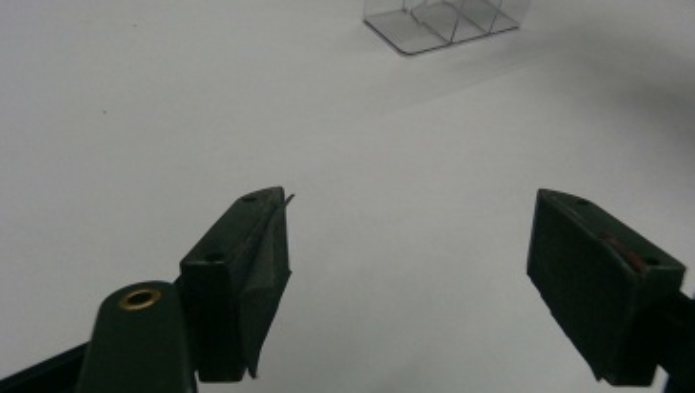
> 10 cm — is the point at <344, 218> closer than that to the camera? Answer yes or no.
no
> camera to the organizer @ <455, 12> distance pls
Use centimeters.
The depth is 28.7 cm.
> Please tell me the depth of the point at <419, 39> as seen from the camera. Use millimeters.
Estimated at 299 mm.
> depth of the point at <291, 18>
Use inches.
The depth is 12.4 in.
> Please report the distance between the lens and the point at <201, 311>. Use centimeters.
7.2 cm or so.
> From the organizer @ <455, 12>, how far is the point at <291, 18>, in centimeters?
12.2 cm or so.
